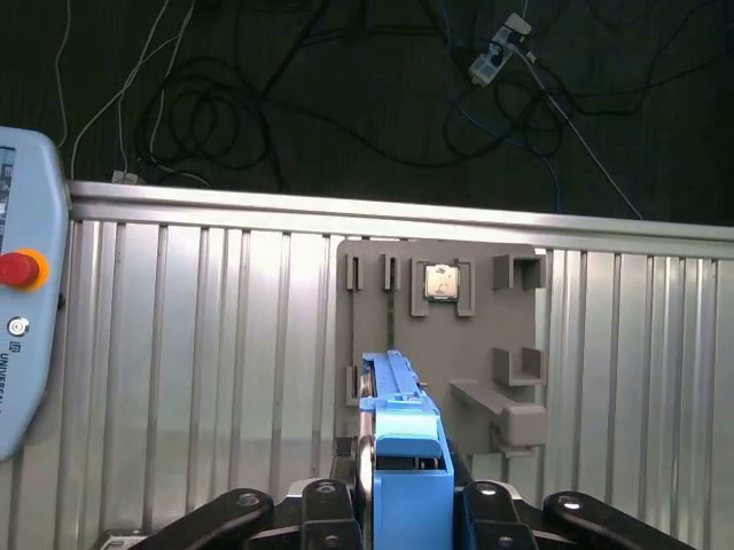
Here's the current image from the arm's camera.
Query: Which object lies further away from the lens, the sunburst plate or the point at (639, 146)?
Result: not in view
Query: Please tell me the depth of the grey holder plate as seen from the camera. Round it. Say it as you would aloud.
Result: forty-six centimetres
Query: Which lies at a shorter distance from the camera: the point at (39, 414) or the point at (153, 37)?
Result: the point at (39, 414)
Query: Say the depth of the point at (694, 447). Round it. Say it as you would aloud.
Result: forty-nine centimetres
